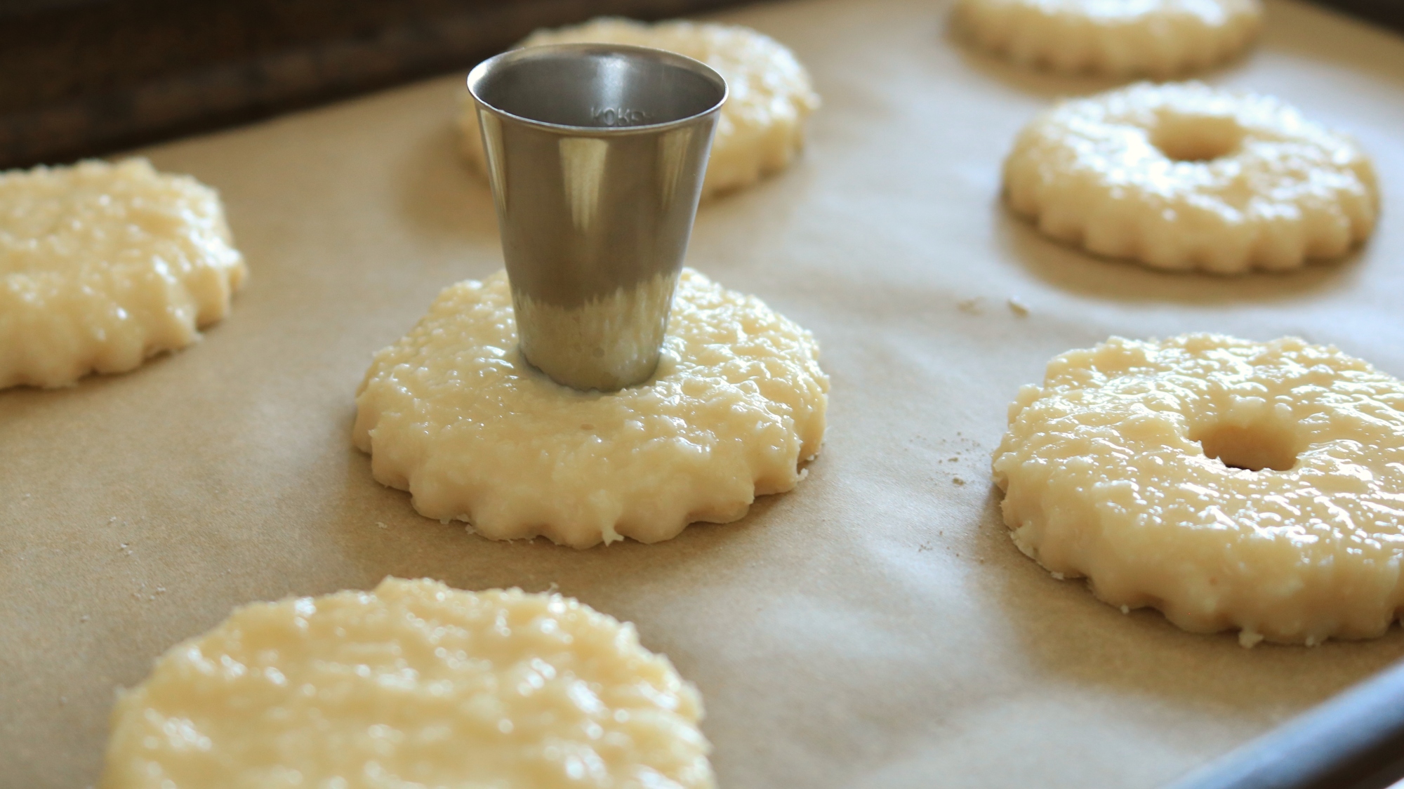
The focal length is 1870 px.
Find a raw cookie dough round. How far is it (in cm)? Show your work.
Position in the image: (594, 441)
Edge pixels: (358, 428), (821, 411)
Size in pixels = sqrt((821 - 358)**2 + (428 - 411)**2) = 463 px
Actual size ~ 5.9 cm
Distance = focal length * actual size / size in pixels = 1870 * 5.9 / 463 = 23.8 cm
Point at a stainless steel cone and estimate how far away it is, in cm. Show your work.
Position in the image: (594, 195)
Edge pixels: (591, 386), (597, 46)
Size in pixels = sqrt((597 - 591)**2 + (386 - 46)**2) = 340 px
Actual size ~ 4.2 cm
Distance = focal length * actual size / size in pixels = 1870 * 4.2 / 340 = 23.1 cm
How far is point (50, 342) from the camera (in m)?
0.26
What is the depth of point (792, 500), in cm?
24.1
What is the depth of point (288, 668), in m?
0.20
